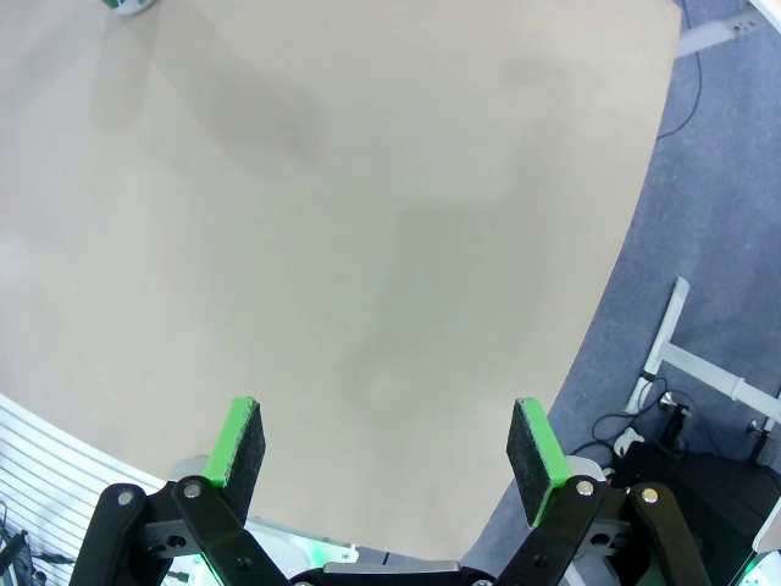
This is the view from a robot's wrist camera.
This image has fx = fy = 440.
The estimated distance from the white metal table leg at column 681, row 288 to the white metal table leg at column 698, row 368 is 29.4 cm.
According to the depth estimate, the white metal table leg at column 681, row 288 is 126.8 cm from the camera.
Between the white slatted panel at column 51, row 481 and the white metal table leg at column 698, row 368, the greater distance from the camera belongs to the white metal table leg.
